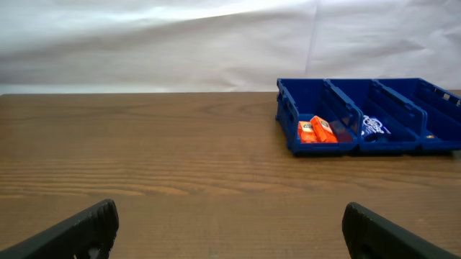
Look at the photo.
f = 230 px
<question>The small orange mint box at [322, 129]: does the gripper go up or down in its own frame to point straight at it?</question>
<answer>down</answer>
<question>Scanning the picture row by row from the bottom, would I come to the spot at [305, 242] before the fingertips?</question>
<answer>yes</answer>
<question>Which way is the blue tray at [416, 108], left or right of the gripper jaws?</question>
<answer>right</answer>
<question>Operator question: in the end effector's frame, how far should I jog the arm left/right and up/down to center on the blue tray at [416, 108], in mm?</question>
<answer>278 mm to the right, then 57 mm down</answer>
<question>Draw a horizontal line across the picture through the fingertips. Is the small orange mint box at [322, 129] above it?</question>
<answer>yes</answer>
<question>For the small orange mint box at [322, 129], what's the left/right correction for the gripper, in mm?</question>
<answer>146 mm to the right</answer>
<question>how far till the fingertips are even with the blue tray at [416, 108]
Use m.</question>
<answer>0.283 m</answer>
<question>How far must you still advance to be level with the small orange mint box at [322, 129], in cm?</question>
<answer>29.5 cm</answer>
